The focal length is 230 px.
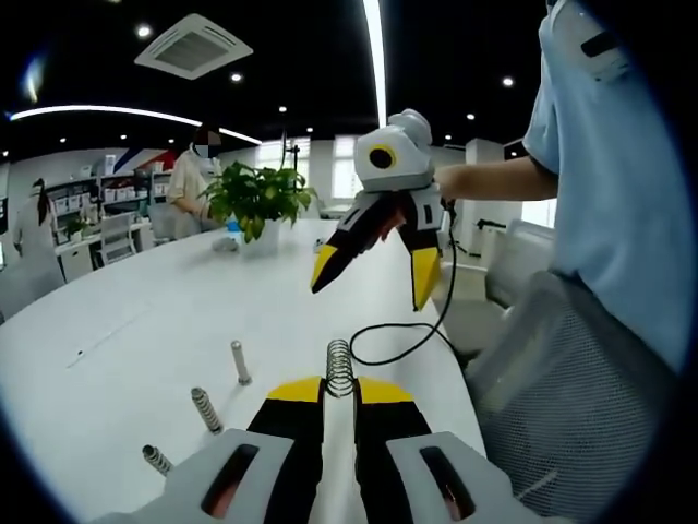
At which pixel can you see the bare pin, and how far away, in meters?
(238, 361), 0.221 meters

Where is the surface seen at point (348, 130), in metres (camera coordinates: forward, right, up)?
(4.809, 0.137, 3.382)

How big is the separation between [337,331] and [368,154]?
263 mm

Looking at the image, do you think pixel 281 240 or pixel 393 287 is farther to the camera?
pixel 281 240

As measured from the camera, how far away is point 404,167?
201 mm

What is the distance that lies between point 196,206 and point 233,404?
4.517ft

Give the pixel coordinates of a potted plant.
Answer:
(256, 197)

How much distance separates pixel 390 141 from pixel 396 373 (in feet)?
0.869

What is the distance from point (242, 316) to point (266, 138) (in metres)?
5.902

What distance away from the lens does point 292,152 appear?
2.025 m

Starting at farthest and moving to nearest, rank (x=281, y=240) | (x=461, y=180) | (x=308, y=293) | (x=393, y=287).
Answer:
1. (x=281, y=240)
2. (x=393, y=287)
3. (x=308, y=293)
4. (x=461, y=180)

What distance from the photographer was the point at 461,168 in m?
0.267

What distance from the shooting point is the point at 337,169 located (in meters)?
5.063

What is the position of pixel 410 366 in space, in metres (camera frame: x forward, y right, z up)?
(0.279, 0.090, -0.127)

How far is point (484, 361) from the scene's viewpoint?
236mm

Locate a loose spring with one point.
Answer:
(339,366)

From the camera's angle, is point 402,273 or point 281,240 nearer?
point 402,273

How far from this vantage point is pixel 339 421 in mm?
195

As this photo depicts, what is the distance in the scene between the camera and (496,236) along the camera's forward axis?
280.5cm

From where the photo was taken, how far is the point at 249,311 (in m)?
0.399
